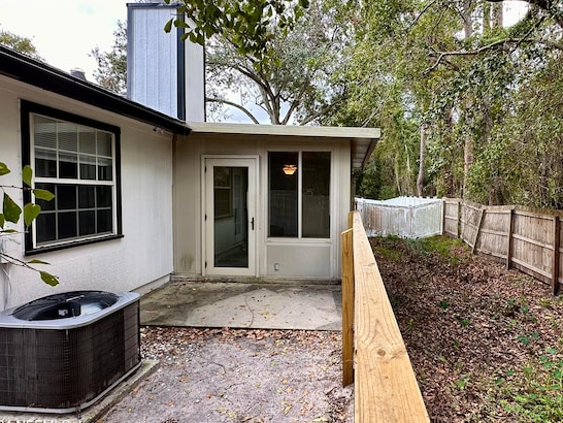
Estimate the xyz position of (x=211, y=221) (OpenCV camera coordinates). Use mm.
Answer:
(-1190, 162, 6007)

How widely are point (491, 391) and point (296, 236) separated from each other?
11.2 feet

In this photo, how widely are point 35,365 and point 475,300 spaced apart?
19.4 feet

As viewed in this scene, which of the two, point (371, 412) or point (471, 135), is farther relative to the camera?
point (471, 135)

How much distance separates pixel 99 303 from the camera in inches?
109

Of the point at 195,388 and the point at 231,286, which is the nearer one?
the point at 195,388

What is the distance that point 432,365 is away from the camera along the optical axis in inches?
143

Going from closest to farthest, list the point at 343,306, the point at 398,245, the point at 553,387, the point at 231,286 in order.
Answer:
the point at 343,306
the point at 553,387
the point at 231,286
the point at 398,245

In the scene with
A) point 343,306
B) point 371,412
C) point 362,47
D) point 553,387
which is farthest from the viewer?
point 362,47

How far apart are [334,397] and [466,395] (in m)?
1.44

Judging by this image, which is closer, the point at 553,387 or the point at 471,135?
the point at 553,387

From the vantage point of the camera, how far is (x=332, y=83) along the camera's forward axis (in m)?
10.6

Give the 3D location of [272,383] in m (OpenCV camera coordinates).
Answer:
(-0.07, 1.41, 2.88)

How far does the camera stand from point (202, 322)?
4180 millimetres

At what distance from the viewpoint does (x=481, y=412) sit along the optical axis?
2.91 metres

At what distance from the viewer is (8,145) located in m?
3.10

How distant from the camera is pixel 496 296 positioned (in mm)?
5802

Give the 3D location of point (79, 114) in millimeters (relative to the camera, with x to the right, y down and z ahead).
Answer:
(-2224, -1085, 3893)

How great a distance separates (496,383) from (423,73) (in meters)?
5.55

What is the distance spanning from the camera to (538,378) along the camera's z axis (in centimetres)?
335

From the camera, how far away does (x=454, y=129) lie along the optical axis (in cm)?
596

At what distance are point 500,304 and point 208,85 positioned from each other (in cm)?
1447

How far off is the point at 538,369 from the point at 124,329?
4059 millimetres
